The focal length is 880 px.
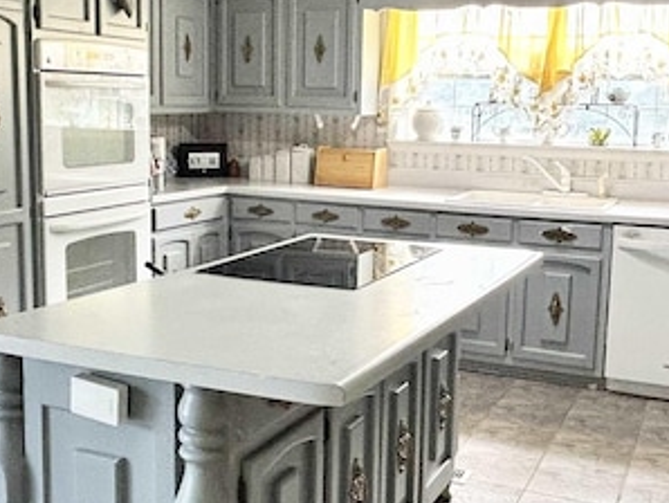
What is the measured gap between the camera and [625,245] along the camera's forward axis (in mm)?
3953

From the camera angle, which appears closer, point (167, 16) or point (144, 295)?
point (144, 295)

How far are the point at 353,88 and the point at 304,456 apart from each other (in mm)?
3140

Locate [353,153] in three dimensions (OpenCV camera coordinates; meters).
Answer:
(0.11, -0.55, 4.86)

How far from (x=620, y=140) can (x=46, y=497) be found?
3.61 meters

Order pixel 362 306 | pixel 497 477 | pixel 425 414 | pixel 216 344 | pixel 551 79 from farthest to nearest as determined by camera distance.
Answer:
pixel 551 79
pixel 497 477
pixel 425 414
pixel 362 306
pixel 216 344

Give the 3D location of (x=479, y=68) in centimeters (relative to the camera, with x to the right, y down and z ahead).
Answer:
(80, -102, 482)

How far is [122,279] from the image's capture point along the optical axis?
4030 millimetres

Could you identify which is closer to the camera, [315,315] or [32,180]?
[315,315]

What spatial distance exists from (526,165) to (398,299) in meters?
2.83

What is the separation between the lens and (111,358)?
5.41ft

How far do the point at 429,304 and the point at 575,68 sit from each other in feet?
9.37

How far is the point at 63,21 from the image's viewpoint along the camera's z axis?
11.7 ft

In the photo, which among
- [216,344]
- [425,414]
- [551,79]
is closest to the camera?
[216,344]

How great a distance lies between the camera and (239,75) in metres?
5.04

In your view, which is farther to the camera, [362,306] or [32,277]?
[32,277]

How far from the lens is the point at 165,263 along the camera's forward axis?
4312mm

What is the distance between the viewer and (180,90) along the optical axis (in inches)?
190

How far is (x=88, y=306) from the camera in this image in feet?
6.67

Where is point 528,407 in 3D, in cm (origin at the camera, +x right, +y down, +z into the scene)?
(87, 69, 393)

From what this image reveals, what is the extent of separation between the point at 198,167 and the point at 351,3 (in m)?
1.30

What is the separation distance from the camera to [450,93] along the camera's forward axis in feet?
16.2

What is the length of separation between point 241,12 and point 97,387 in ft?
12.0
